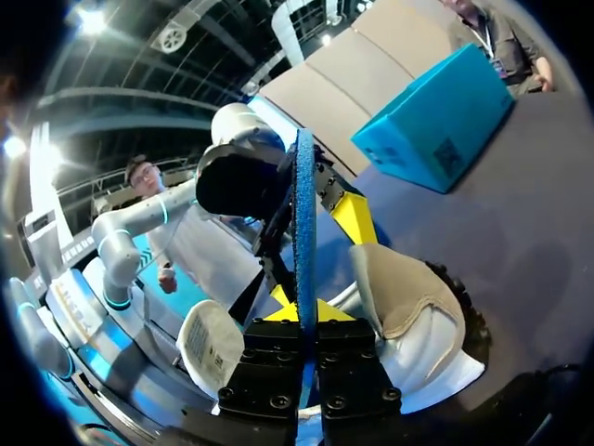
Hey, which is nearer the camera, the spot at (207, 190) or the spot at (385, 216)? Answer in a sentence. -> The closer one is the spot at (207, 190).
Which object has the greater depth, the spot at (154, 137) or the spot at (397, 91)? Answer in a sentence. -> That would be the spot at (154, 137).
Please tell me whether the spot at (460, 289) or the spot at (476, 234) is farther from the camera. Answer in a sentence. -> The spot at (476, 234) is further.
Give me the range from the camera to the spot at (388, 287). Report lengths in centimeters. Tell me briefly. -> 7.7 centimetres.
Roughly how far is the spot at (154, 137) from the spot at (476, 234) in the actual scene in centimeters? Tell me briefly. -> 596.2 centimetres or so.
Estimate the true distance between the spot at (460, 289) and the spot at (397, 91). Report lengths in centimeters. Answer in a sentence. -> They're about 240.5 centimetres apart.
